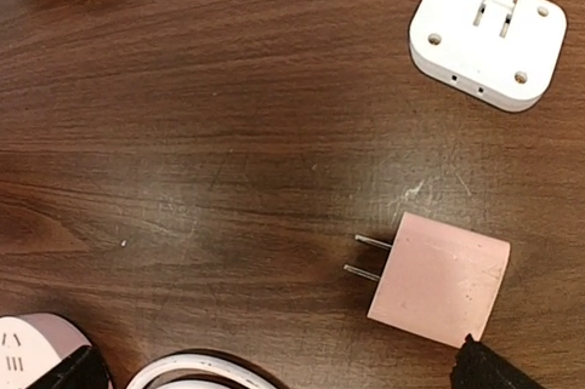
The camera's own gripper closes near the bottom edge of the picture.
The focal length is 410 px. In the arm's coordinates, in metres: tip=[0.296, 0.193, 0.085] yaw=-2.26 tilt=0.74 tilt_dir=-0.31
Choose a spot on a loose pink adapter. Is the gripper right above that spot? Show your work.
Loose pink adapter: at (438, 281)
Spot straight below the gripper: (340, 329)
Error right in the image ≈ 0.041 m
Error up in the image ≈ 0.019 m
Image right, in the arm's axes = (cos(yaw), sin(yaw)) = (cos(-2.26), sin(-2.26)) = (-0.636, -0.772)
Image up, in the arm's axes = (-sin(yaw), cos(yaw)) = (0.772, -0.636)
Move = error right × image right + error up × image up = 0.041 × (-0.636, -0.772) + 0.019 × (0.772, -0.636) = (-0.011, -0.044) m
New position = tip + move = (0.296, 0.193) + (-0.011, -0.044) = (0.285, 0.149) m
Distance to move = √((-0.011)² + (-0.044)²) = 0.045 m
Lined up (within 0.02 m)? 0.045 ≥ 0.02, so no
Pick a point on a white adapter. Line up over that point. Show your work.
White adapter: at (487, 35)
Spot straight below the gripper: (340, 329)
Error right in the image ≈ 0.074 m
Error up in the image ≈ 0.116 m
Image right, in the arm's axes = (cos(yaw), sin(yaw)) = (cos(-2.26), sin(-2.26)) = (-0.636, -0.772)
Image up, in the arm's axes = (-sin(yaw), cos(yaw)) = (0.772, -0.636)
Move = error right × image right + error up × image up = 0.074 × (-0.636, -0.772) + 0.116 × (0.772, -0.636) = (0.042, -0.131) m
New position = tip + move = (0.296, 0.193) + (0.042, -0.131) = (0.338, 0.062) m
Distance to move = √(0.042² + (-0.131)²) = 0.138 m
Lined up before moving (within 0.02 m)? 0.138 ≥ 0.02, so no
